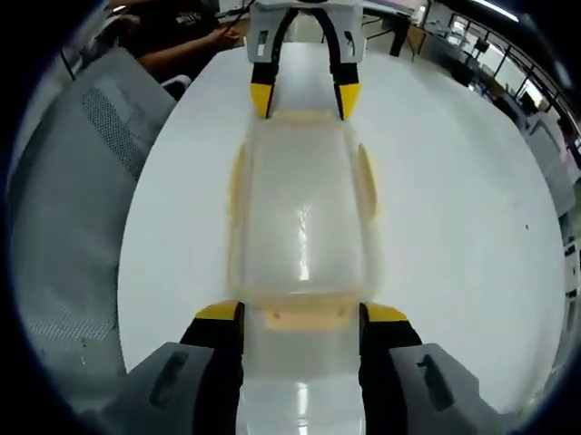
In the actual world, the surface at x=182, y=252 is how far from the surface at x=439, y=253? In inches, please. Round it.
Somewhere around 9 inches.
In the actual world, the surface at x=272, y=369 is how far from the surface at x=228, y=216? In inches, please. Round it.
Somewhere around 5 inches.
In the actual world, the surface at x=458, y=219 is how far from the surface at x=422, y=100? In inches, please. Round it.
Somewhere around 9 inches.
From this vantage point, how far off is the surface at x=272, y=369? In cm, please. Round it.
Looks like 10 centimetres.
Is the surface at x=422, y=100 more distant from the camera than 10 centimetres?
yes
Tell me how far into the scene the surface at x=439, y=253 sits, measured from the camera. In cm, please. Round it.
14 centimetres from the camera.
